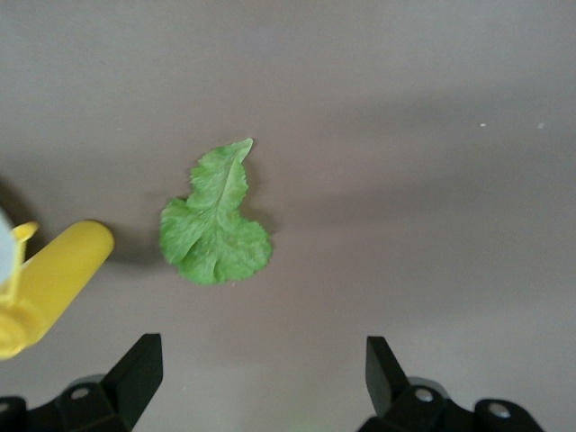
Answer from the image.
- Starting at the gripper's fingertips, how far do you go along each camera axis (x right, y down, z forward) to get to the yellow squeeze bottle? Answer in cm as x, y, z.
= (-17.6, -0.8, 9.6)
- Give me the position of the lettuce leaf, taking the gripper's closed fingertip point as the reference, in cm along the camera axes (x right, y down, z forward).
= (-7.0, -2.8, 21.2)
